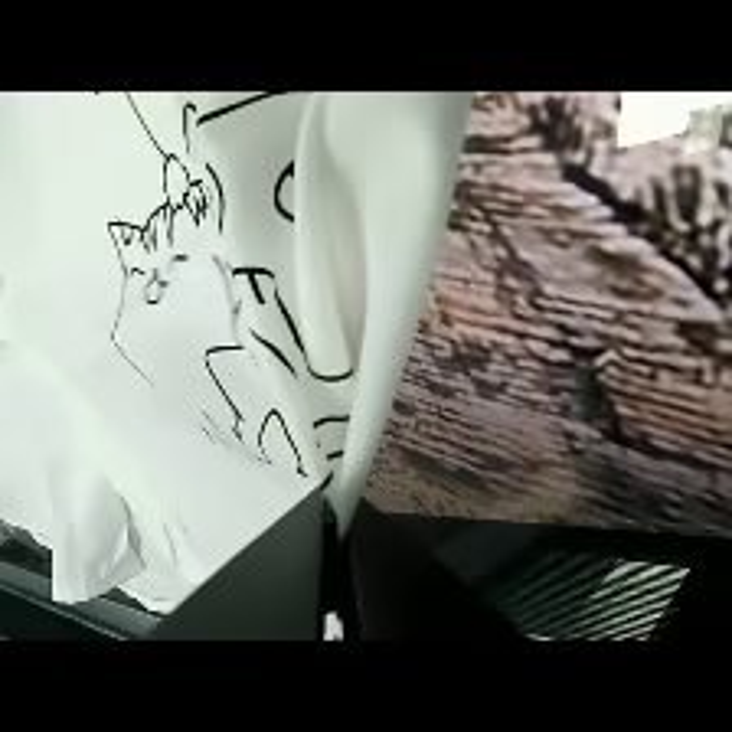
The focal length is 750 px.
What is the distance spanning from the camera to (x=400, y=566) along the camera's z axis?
14.7cm

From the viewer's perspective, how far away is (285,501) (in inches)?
10.41

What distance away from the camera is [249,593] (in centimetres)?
13.8
